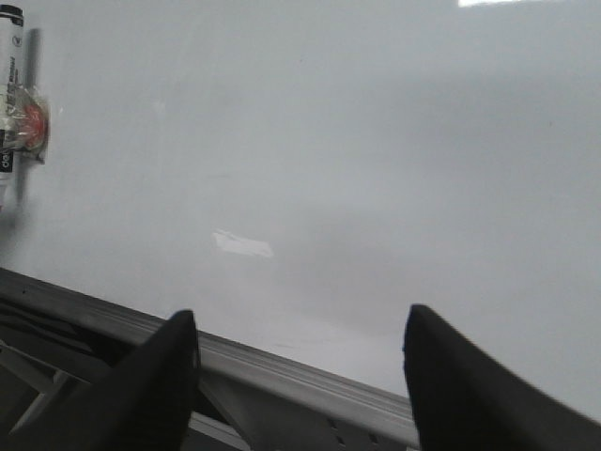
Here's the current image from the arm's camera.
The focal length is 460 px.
If I drew a straight line from the spot at pixel (519,42) to the spot at pixel (84,85), how long would it be, in mm? Use a full sentence.
=> A straight line from the spot at pixel (519,42) to the spot at pixel (84,85) would be 262 millimeters long.
Need the closer of the spot at pixel (493,84) and the spot at pixel (220,66) to the camera. Use a full sentence.
=> Looking at the spot at pixel (493,84) and the spot at pixel (220,66), the camera sits closer to the spot at pixel (493,84).
Give the range difference of the spot at pixel (116,328) relative to the spot at pixel (296,306). In mm, please. Use a full sentence.
=> The depth offset of the spot at pixel (116,328) relative to the spot at pixel (296,306) is 40 millimeters.
What's the extra depth of the spot at pixel (84,85) beyond the spot at pixel (519,42), in mm? Use a full sentence.
=> Compared with the spot at pixel (519,42), the spot at pixel (84,85) is farther from the lens by 108 millimeters.
Say the depth of the spot at pixel (131,116). In mm, please. Use a full sentence.
=> Looking through the camera, the spot at pixel (131,116) is about 290 millimeters away.
Between the spot at pixel (493,84) and the spot at pixel (296,306), what's the distance, in mm? Use a full sentence.
=> The 3D distance between the spot at pixel (493,84) and the spot at pixel (296,306) comes to 144 millimeters.
